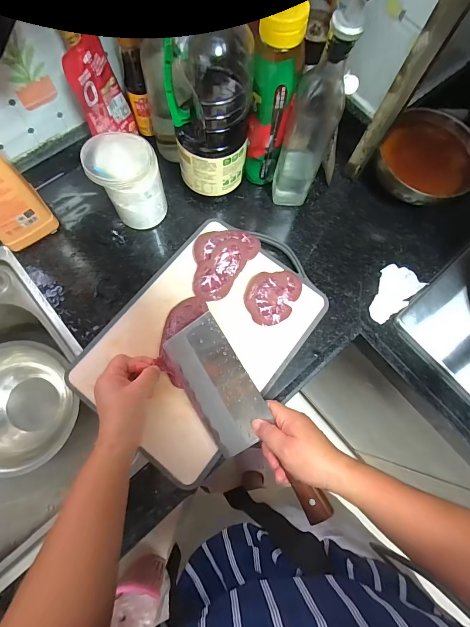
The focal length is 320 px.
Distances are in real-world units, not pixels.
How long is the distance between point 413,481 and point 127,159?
97.2 centimetres

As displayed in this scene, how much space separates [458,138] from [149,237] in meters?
0.535

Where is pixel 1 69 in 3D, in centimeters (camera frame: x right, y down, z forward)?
(-29.2, -30.5, 39.6)

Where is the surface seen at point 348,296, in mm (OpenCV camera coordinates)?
(182, -28, 517)

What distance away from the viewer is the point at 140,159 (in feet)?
1.496

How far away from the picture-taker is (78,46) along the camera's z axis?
1.313ft

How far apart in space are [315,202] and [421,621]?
0.530 meters

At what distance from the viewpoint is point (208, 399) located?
42.0 centimetres

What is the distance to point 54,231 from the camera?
1.703 ft

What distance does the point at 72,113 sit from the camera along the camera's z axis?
497mm

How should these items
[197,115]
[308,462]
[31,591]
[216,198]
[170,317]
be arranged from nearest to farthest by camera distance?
[31,591] < [308,462] < [197,115] < [170,317] < [216,198]

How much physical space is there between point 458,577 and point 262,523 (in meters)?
0.184

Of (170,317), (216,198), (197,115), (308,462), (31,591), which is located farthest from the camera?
(216,198)

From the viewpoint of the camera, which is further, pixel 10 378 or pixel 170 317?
pixel 10 378

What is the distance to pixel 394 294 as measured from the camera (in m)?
0.520

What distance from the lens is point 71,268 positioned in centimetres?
50.6

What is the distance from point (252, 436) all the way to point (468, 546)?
0.221 metres

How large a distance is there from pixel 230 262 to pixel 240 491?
335 mm

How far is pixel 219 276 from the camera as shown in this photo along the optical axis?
1.568 feet

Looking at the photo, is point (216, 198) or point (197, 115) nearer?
point (197, 115)

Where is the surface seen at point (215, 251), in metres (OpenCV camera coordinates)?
(-0.030, -0.093, 0.485)

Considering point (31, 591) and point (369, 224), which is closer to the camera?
point (31, 591)

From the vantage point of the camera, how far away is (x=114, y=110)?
19.24 inches
